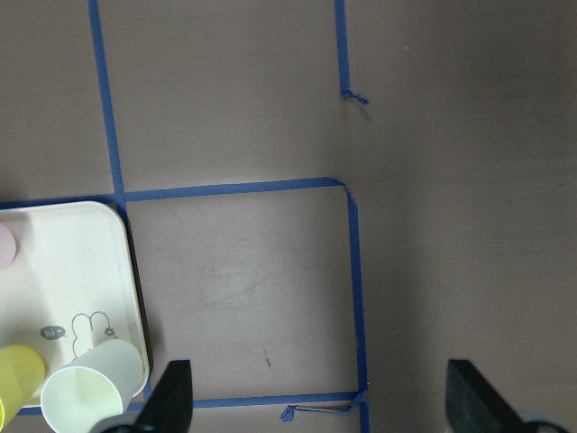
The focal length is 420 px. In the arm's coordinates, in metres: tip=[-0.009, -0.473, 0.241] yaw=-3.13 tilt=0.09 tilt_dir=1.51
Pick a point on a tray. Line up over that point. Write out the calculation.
Tray: pixel (68, 299)
Spot straight below the gripper: (305, 227)
Error right in the image ~ -0.236 m
Error up in the image ~ -0.071 m
Image right, in the arm's axes = (cos(yaw), sin(yaw)) = (cos(-3.13), sin(-3.13)) = (-1.000, -0.012)
Image up, in the arm's axes = (-sin(yaw), cos(yaw)) = (0.012, -1.000)
Move = error right * image right + error up * image up = -0.236 * (-1.000, -0.012) + (-0.071) * (0.012, -1.000) = (0.235, 0.074) m
New position = tip + move = (-0.009, -0.473) + (0.235, 0.074) = (0.226, -0.399) m
Distance to move = sqrt(0.235**2 + 0.074**2) = 0.246 m
Already lined up (within 0.02 m)? 0.246 >= 0.02, so no
